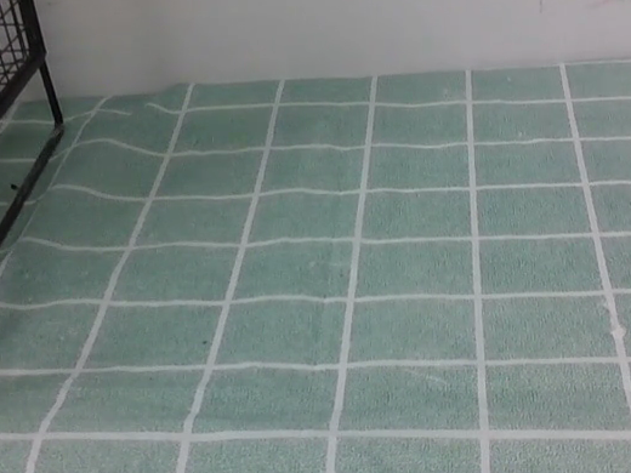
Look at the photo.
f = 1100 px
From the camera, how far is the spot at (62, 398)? Looks like 15.2 inches.
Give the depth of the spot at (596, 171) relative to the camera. Approximately 18.8 inches.
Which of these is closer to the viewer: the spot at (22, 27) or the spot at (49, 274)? The spot at (49, 274), by the look of it.
